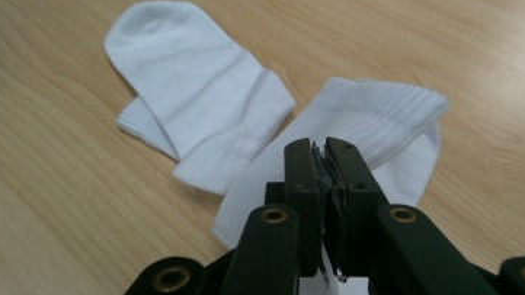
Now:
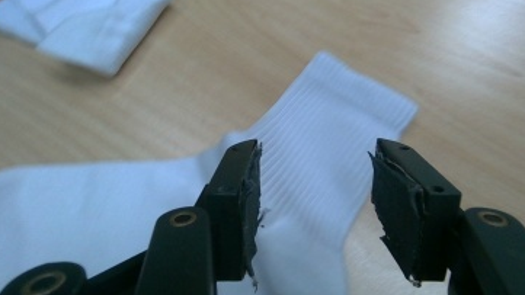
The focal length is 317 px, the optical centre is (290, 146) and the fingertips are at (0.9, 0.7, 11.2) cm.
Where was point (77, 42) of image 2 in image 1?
[210, 170]
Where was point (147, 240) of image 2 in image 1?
out of view
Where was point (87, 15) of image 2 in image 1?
[220, 137]
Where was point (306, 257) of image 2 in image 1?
out of view
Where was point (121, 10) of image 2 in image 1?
[248, 129]
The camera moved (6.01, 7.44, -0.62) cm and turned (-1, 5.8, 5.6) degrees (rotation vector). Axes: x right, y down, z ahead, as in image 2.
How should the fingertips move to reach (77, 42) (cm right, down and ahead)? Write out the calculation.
In image 1: (210, 170)
Lens distortion: small
With the camera's turn undone = (210, 170) rotated by (1, -5.8, -5.6) degrees = (178, 175)
Parallax in y = 175 - 42 = 133 px
Pixels from centre = 175 - 146 = 29 px
Depth = (focal length * move down - pixels from centre * move ahead) / parallax = (317 * 7.44 - 29 * (-0.62)) / 133 = (2358.48 - (-17.98)) / 133 = 2376.46 / 133 = 17.9 cm
Right of the camera = (x - centre x) * depth / focal length = (77 - 290) * 17.9 / 317 = -12.0 cm
Down from the camera = (y - centre y) * depth / focal length = (42 - 146) * 17.9 / 317 = -5.9 cm
Offset = (right, down, depth) - fingertips = (-12.0, -5.9, 17.9) - (0.9, 0.7, 11.2) = (-12.9, -6.6, 6.7) cm
Would the fingertips close on that exact spot? no
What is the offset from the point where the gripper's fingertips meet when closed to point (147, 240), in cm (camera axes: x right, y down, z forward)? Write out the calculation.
In image 1: out of view, so can't triangulate
Depth ~ 15.2 cm
Right of the camera = (x - centre x) * depth / focal length = (147 - 290) * 15.2 / 317 = -6.9 cm
Down from the camera = (y - centre y) * depth / focal length = (240 - 146) * 15.2 / 317 = 4.5 cm
Offset = (right, down, depth) - fingertips = (-6.9, 4.5, 15.2) - (0.9, 0.7, 11.2) = (-7.8, 3.8, 4.0) cm
Would the fingertips close on that exact spot? no
